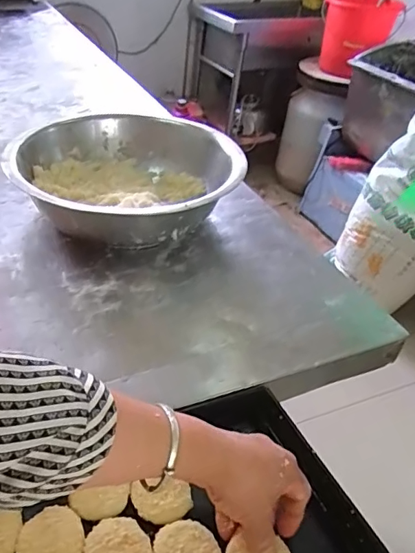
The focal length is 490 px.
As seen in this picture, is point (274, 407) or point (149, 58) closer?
point (274, 407)

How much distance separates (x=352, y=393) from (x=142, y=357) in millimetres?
1182

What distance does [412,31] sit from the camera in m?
2.153

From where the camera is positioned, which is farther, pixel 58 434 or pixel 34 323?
pixel 34 323

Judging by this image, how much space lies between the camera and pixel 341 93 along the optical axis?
2.227m

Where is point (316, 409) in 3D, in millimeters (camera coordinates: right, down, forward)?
(331, 418, 1567)

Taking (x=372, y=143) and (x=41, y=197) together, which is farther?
(x=372, y=143)

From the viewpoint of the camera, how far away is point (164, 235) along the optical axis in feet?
2.269

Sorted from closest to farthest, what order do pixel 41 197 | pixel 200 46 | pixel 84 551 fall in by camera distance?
pixel 84 551
pixel 41 197
pixel 200 46

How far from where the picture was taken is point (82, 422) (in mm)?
307

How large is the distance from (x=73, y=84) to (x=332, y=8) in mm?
1379

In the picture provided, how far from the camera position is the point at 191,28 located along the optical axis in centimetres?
240.4

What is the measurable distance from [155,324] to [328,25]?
1972 millimetres

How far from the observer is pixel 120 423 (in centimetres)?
33.0

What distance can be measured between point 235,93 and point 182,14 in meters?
0.454

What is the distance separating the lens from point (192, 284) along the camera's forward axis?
683mm

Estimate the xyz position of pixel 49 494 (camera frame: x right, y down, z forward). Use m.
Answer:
(-0.106, 0.146, 0.311)

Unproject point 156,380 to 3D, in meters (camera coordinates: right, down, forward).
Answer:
(-0.059, 0.119, 0.549)

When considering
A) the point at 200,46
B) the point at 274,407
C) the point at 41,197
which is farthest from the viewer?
the point at 200,46

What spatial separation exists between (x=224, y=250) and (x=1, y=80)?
35.83 inches

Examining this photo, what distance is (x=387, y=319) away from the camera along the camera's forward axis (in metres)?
0.656

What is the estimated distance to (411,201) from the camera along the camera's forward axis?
5.435 ft

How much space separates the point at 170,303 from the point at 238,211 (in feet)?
0.885
